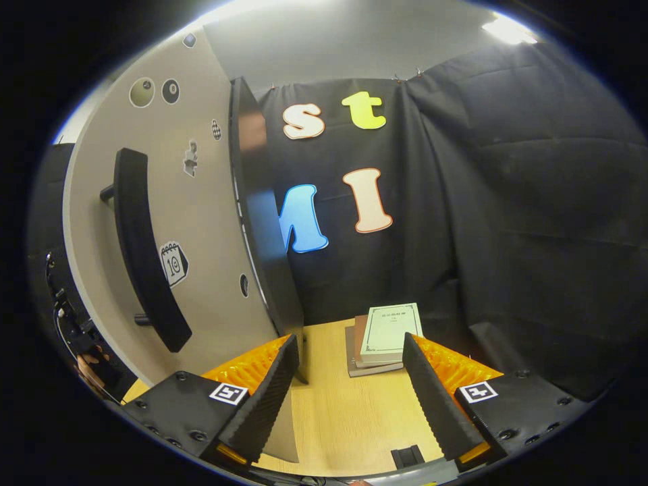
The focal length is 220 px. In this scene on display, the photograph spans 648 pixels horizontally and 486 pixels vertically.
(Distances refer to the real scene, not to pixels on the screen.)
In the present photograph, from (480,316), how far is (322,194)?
80.2cm

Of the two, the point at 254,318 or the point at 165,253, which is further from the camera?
the point at 254,318

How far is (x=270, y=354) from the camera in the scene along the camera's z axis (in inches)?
4.41

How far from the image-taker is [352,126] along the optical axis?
0.799 m

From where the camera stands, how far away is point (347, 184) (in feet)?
2.673

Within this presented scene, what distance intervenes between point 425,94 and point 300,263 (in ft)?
3.302

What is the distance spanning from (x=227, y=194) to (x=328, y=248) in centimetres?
54.5

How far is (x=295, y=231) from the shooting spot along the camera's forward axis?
2.689 ft

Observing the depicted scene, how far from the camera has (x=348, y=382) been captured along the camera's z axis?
1.451 feet

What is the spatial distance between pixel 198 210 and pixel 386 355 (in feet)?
1.639

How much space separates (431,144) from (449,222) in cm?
37.1

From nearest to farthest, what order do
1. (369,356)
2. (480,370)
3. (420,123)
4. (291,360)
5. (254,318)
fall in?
(480,370) → (291,360) → (254,318) → (369,356) → (420,123)

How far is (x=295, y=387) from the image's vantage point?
457 mm

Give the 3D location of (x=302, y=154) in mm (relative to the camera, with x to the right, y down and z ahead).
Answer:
(-95, -409, 808)

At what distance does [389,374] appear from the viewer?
0.434 m

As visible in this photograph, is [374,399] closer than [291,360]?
No

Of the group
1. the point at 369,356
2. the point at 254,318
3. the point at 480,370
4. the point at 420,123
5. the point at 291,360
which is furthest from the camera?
the point at 420,123

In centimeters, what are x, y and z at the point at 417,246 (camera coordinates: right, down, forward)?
(36.9, 1.3, 79.3)

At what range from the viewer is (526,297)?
0.437m

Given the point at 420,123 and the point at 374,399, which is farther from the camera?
the point at 420,123

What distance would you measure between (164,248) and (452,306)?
0.906 m

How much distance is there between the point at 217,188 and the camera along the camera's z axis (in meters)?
0.280

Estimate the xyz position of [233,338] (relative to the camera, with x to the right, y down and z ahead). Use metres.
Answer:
(-0.112, 0.128, 0.220)
